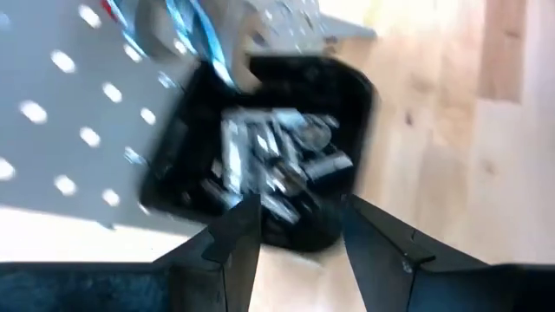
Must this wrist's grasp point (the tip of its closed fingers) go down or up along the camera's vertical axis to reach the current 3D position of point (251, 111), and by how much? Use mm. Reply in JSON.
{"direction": "up", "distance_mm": 50}

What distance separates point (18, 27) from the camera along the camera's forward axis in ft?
0.35

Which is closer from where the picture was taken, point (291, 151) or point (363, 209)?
point (363, 209)

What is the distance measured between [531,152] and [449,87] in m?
0.11

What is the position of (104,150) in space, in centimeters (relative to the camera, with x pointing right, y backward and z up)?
(-9.0, -14.4, 0.4)

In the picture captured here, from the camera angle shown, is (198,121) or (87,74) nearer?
(87,74)

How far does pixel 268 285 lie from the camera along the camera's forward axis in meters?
0.33

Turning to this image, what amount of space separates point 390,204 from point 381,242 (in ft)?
0.89

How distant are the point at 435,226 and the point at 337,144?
213mm

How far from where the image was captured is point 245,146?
0.562 ft

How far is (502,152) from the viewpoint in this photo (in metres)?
0.31

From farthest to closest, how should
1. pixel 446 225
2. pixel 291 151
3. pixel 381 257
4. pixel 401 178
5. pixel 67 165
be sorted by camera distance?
pixel 401 178 → pixel 446 225 → pixel 291 151 → pixel 67 165 → pixel 381 257

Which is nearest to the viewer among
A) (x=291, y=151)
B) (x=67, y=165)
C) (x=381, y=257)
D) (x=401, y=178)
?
(x=381, y=257)

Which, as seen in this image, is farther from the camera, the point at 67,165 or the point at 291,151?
the point at 291,151

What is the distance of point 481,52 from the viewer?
355 millimetres

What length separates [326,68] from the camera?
0.15 m

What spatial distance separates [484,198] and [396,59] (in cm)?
20.7

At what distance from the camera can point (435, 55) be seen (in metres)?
0.37

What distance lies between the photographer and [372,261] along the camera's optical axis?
0.08m

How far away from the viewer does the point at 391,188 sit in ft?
1.08

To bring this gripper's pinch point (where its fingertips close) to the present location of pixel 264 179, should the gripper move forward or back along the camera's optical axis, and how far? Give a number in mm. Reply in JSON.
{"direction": "forward", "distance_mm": 56}

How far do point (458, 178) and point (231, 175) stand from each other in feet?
0.89

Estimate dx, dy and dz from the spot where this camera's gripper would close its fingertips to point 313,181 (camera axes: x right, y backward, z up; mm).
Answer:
(9, -49, 6)

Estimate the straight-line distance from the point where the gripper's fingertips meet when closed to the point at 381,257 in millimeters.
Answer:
40

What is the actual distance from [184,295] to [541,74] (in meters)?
0.45

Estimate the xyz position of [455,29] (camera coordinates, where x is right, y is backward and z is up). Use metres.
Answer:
(0.238, -0.375, 0.174)

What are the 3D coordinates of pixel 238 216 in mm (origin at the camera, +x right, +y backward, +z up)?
(-12, -83, -17)
